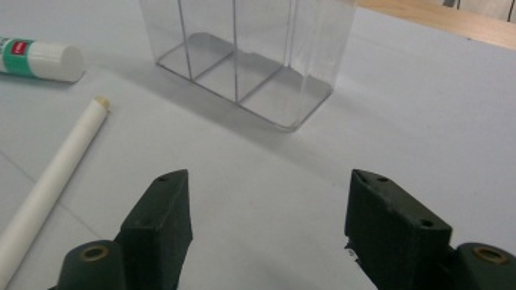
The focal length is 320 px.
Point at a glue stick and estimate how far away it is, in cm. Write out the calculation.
Pixel: (30, 58)
Endpoints: (10, 73), (14, 39)
Apparent size = sqrt((14 - 10)**2 + (73 - 39)**2) = 34 px
True size ~ 2.3 cm
Distance = focal length * true size / apparent size = 320 * 2.3 / 34 = 21.6 cm
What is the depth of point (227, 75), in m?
0.207
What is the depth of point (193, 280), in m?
0.142
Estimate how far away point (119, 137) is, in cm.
19.7
